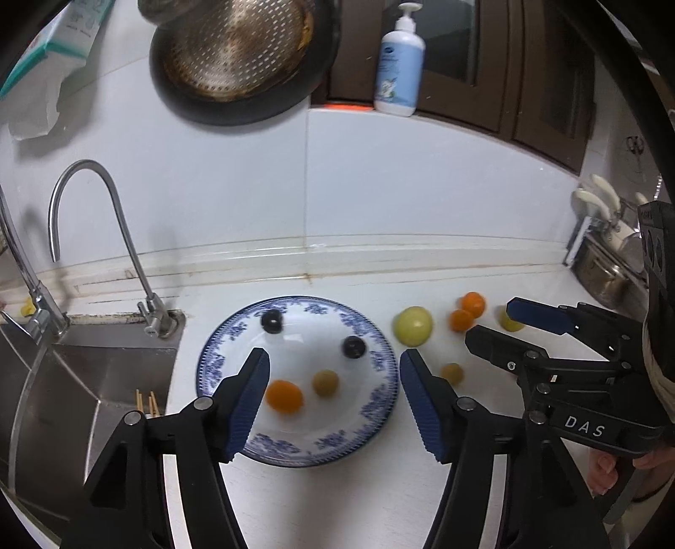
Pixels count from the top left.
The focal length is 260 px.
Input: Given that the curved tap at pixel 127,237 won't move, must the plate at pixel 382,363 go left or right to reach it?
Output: left
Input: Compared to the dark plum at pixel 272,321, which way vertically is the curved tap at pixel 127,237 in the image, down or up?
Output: up
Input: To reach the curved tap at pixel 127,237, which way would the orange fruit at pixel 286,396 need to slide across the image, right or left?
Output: left
